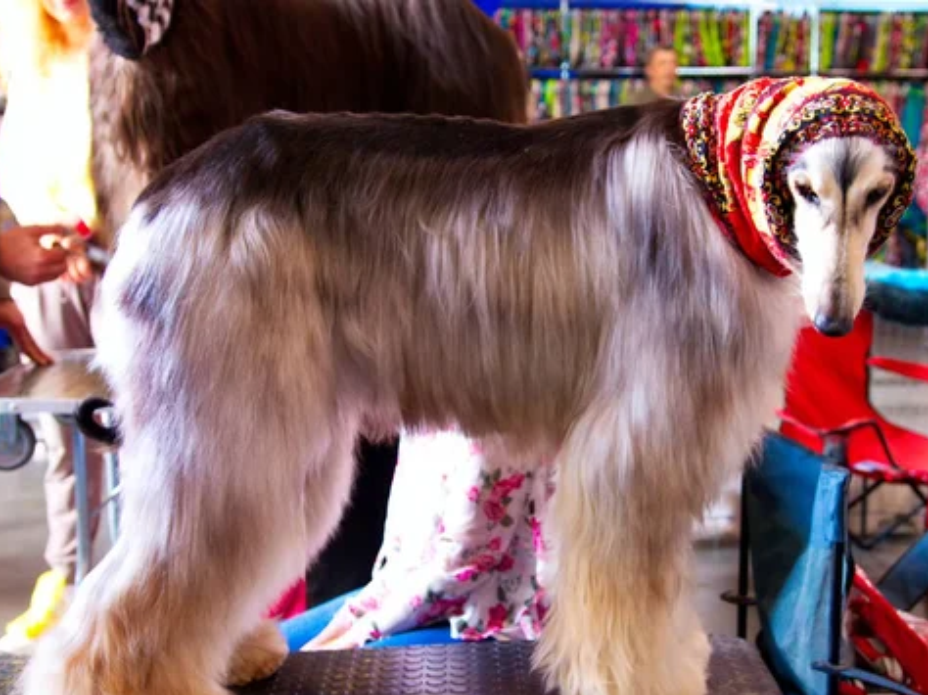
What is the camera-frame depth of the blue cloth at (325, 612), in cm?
187.7
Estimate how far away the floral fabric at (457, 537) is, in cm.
159.4
